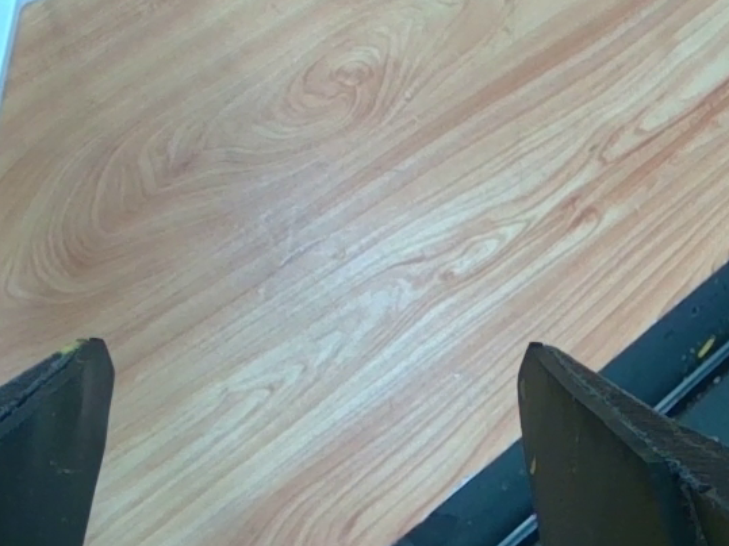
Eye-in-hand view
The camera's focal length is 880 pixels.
**Question:** Can you tell if the spot at (58,47) is more than 5 in away from the camera? (Y/N)
**Answer:** Y

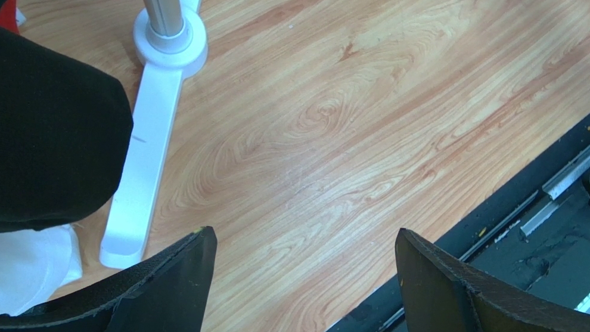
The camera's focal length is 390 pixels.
**Question:** Can you tell if the garment rack at (144,167) is more than 5 in away from the camera? (Y/N)
**Answer:** Y

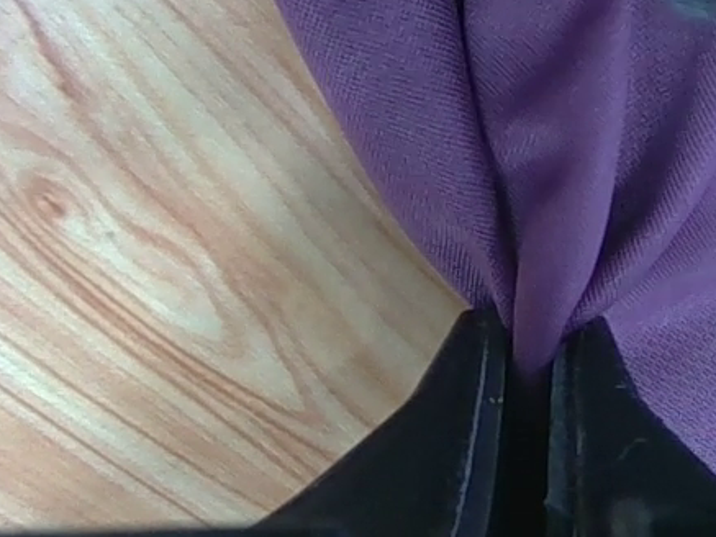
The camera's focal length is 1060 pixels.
**Question:** Can you tell if the spot at (521,167) is more than 8 in away from the camera? (Y/N)
**Answer:** N

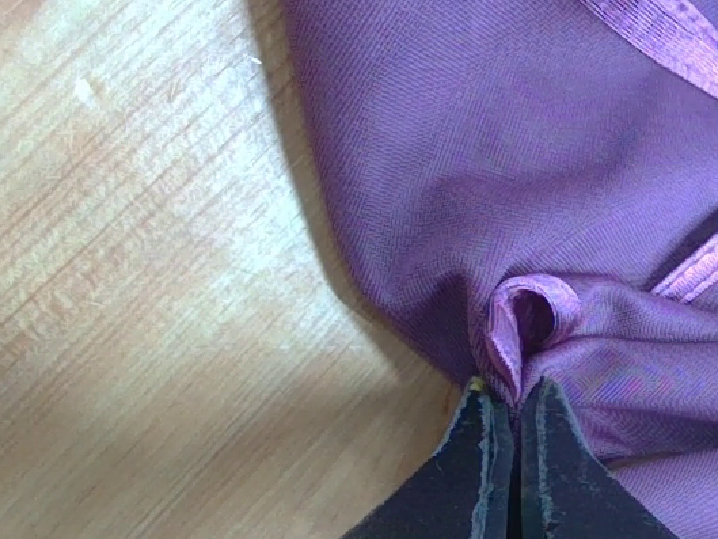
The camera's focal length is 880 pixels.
**Question:** Can you tell if the spot at (135,188) is more than 8 in away from the camera? (Y/N)
**Answer:** N

